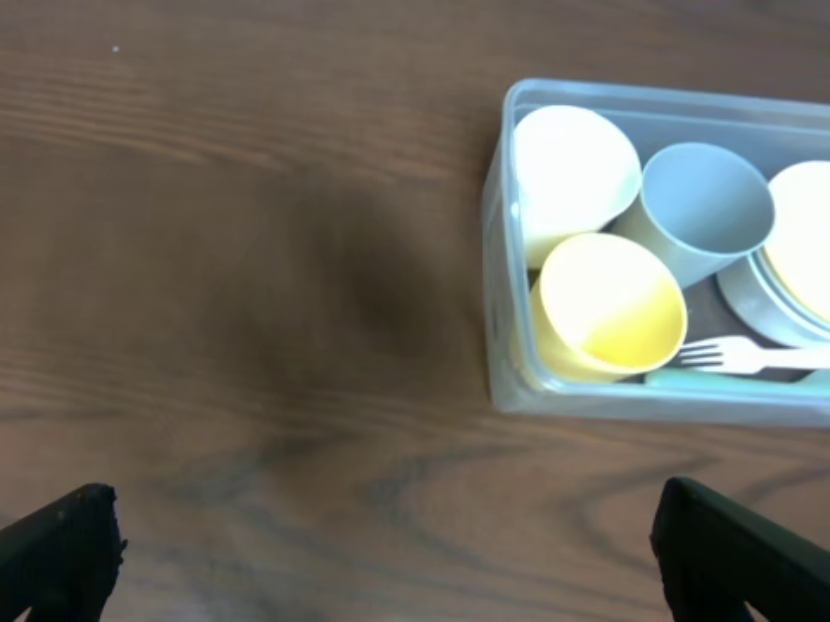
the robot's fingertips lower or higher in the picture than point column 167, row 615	higher
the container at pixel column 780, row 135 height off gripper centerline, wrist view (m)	up: 0.02
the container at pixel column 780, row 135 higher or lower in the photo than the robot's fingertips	higher
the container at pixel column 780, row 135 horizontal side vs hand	right
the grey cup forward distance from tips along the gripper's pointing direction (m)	0.27
